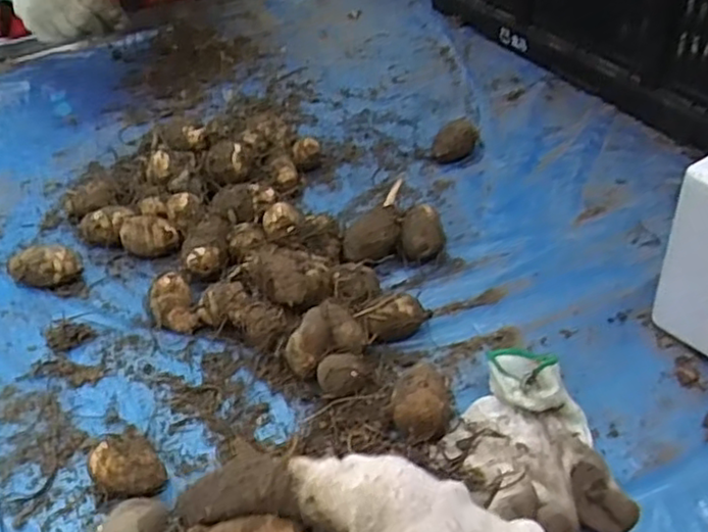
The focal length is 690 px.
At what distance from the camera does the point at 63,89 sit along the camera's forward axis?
874mm

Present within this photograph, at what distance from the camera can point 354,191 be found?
0.701 metres

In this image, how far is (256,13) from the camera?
103.4cm

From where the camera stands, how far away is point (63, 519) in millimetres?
429

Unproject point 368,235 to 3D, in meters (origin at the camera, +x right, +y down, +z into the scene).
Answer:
(0.013, -0.026, 0.590)

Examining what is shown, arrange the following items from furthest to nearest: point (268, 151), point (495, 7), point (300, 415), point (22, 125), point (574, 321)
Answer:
point (495, 7) > point (22, 125) > point (268, 151) > point (574, 321) > point (300, 415)

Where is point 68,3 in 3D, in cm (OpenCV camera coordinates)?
(-30.5, -28.1, 73.9)

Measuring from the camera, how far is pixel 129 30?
1.009 meters

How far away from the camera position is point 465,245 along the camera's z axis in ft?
2.063

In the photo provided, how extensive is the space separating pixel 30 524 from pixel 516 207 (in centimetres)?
49.2

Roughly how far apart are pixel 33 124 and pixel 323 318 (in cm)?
51.3

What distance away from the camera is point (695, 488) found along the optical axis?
1.421 feet

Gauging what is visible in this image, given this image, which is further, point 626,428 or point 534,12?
point 534,12

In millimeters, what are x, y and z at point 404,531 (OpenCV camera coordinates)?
(22, 113, 291)

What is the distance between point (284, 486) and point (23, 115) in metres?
0.701

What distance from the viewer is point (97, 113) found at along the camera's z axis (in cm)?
82.6

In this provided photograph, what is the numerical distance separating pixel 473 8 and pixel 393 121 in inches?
10.65

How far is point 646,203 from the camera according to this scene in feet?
2.179

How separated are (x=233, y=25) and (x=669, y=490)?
32.99 inches

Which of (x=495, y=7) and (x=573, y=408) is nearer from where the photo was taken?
(x=573, y=408)

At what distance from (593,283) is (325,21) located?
0.614 metres

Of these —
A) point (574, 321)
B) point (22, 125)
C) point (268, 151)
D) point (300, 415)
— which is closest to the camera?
point (300, 415)

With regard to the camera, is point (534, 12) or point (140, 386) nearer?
point (140, 386)
